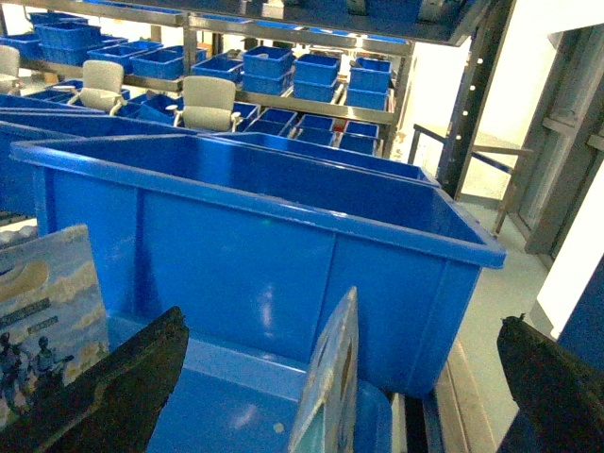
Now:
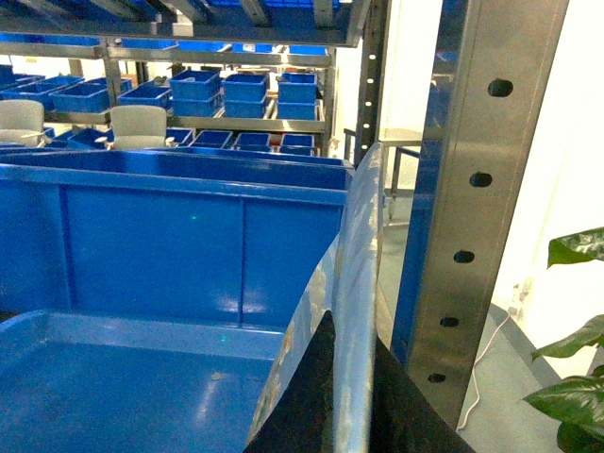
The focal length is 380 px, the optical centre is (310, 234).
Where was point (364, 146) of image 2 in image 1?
[452, 159]
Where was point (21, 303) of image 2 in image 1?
hidden
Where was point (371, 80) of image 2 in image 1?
[473, 87]
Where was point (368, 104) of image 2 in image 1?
[465, 113]
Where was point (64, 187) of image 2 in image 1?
[143, 190]
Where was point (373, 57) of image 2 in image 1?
[480, 61]
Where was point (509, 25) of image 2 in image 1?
out of view
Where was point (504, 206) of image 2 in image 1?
out of view
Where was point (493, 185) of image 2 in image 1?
out of view
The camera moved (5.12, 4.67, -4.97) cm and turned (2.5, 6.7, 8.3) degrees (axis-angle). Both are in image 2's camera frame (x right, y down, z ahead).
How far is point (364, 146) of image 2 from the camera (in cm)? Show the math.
Same point in image 1: (452, 159)
Lens distortion: small
Without the rotation = (452, 159) rotated by (-2.5, -6.7, -8.3) degrees = (392, 163)
Parallax in x = 392 - 364 = 28 px
Pixels from centre = 392 - 310 = 82 px
Depth = (focal length × move right - pixels from centre × move ahead) / parallax = (380 × 5.12 - 82 × (-4.97)) / 28 = (1945.6 - (-407.54)) / 28 = 2353.14 / 28 = 84.0 cm
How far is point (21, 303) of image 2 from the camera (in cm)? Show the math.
Same point in image 1: hidden, so can't triangulate
Depth by eye ≈ 42.3 cm
